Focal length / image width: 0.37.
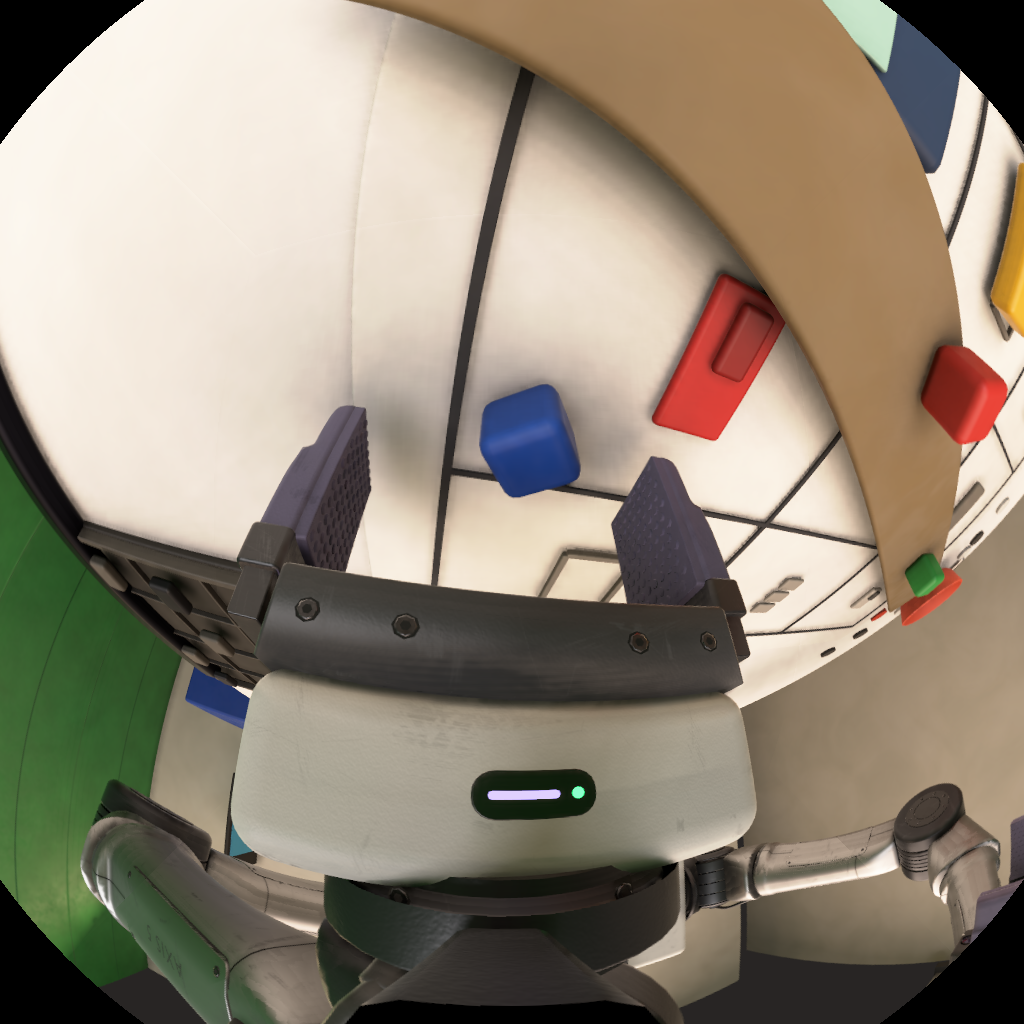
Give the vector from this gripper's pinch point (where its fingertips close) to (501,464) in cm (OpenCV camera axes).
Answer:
(-0.1, -0.1, -1.3)

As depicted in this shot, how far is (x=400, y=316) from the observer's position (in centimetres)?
10.6

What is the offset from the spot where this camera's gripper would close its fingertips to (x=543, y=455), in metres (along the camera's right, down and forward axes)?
(0.012, -0.003, -0.016)

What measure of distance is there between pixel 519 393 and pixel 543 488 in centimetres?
3.3

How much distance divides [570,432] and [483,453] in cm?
3.0

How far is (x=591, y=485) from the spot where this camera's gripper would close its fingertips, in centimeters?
4.9

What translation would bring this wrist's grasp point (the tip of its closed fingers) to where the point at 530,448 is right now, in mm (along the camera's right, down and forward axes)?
(8, -5, -18)

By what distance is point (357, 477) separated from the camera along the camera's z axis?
0.364 ft

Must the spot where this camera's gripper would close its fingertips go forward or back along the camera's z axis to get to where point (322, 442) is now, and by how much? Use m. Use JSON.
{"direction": "back", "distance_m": 0.036}

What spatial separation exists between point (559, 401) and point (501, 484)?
3.3cm

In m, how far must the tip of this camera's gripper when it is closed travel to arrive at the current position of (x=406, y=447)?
0.045

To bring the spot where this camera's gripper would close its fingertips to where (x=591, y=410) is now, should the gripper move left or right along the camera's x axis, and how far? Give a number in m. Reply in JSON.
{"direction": "right", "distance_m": 0.032}

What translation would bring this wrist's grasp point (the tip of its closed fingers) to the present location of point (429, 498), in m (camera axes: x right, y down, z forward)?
(-0.035, 0.008, 0.038)

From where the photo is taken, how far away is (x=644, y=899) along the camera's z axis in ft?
0.103

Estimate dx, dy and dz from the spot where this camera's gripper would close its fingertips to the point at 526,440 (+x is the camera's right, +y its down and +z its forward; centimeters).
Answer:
(0.7, -0.7, -2.0)

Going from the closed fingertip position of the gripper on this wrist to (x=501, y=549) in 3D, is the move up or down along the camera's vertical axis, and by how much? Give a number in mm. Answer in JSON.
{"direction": "down", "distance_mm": 34}

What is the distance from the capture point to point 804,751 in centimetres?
142.8

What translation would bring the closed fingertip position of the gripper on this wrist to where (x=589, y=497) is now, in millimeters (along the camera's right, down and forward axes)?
(37, 7, 38)

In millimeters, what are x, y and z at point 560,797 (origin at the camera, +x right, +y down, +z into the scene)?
(7, 42, 45)

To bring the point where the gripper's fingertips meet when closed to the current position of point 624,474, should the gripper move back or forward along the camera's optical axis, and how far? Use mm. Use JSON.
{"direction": "forward", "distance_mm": 27}
